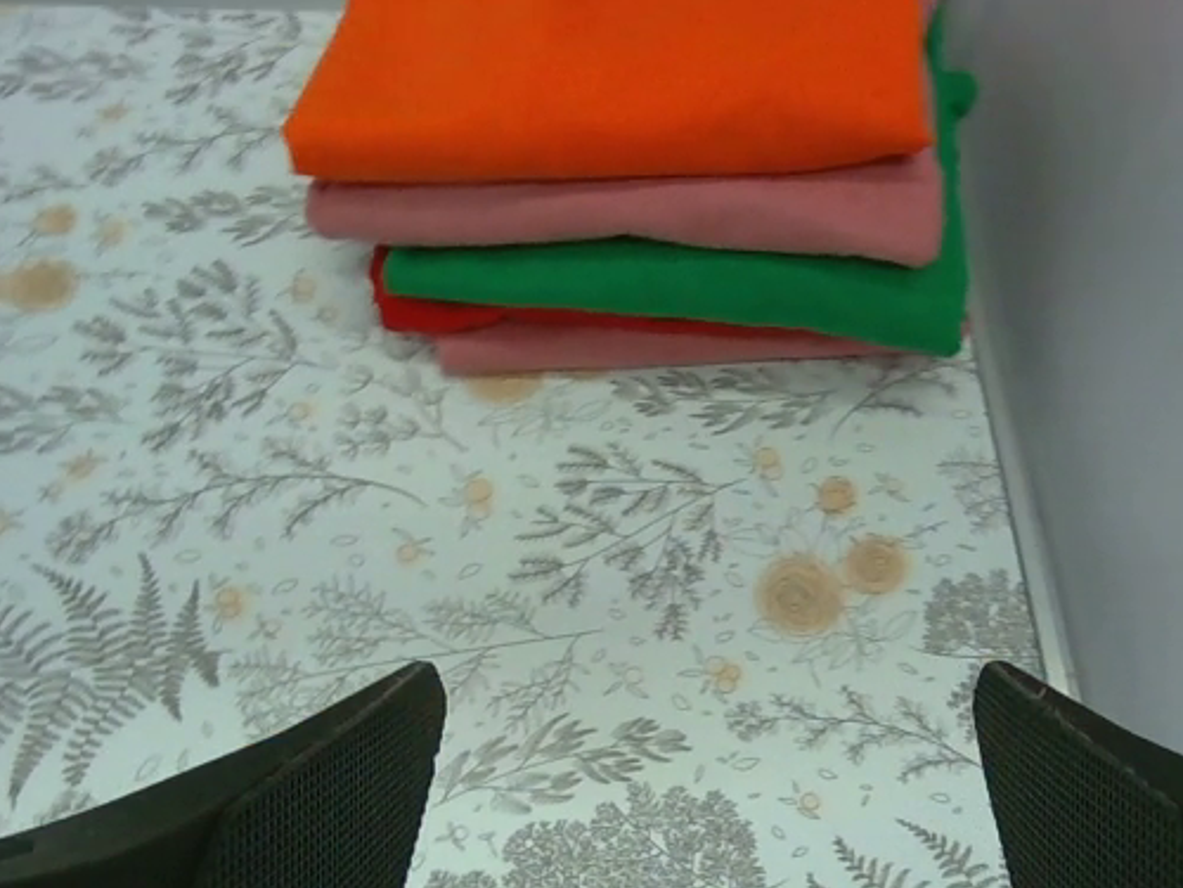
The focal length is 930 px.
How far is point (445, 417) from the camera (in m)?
0.44
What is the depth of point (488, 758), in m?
0.39
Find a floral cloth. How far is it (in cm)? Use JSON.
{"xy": [706, 600], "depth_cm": 42.8}
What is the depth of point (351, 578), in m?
0.41
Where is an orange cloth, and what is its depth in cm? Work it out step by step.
Position in the image: (443, 81)
Edge pixels: (308, 84), (919, 84)
Apparent size = 919 - 308 = 611 px
Actual size ≈ 24.3 cm
Distance from the camera = focal length · actual size / apparent size = 930 · 24.3 / 611 = 37.0 cm
